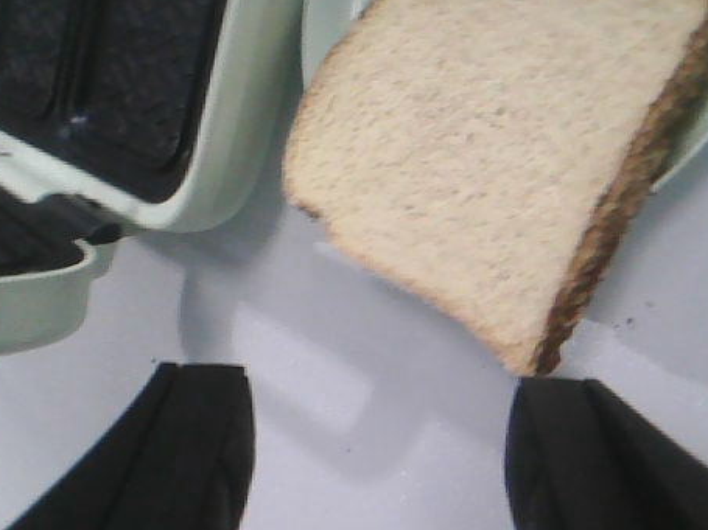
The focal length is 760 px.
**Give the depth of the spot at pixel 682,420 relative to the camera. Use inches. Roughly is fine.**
~8in

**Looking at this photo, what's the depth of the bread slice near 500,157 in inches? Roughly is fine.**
~9in

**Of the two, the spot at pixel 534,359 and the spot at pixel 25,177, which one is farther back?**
the spot at pixel 25,177

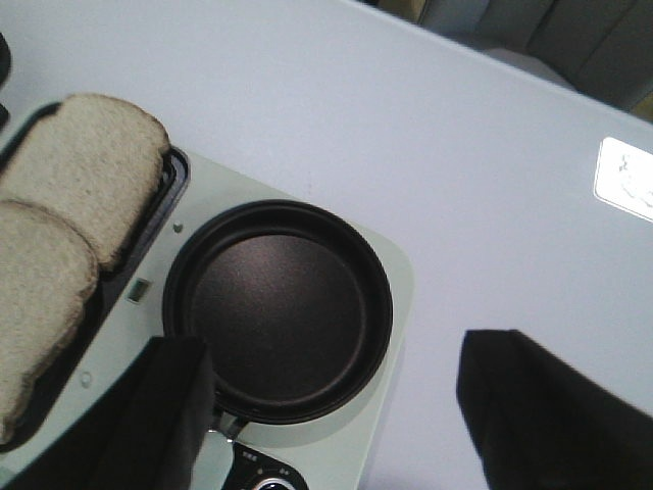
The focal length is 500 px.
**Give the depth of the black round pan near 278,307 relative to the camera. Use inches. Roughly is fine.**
~15in

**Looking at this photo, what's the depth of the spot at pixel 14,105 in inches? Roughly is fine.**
~19in

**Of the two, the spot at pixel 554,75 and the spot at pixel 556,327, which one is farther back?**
the spot at pixel 554,75

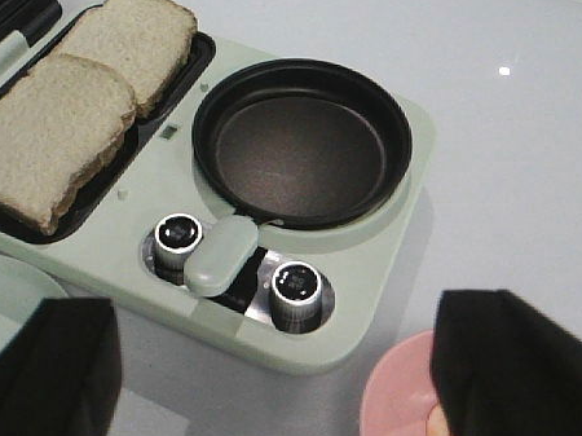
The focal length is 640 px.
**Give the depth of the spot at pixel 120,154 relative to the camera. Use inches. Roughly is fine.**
~19in

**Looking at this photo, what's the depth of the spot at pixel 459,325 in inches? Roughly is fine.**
~4in

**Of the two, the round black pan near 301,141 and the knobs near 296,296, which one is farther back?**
the round black pan

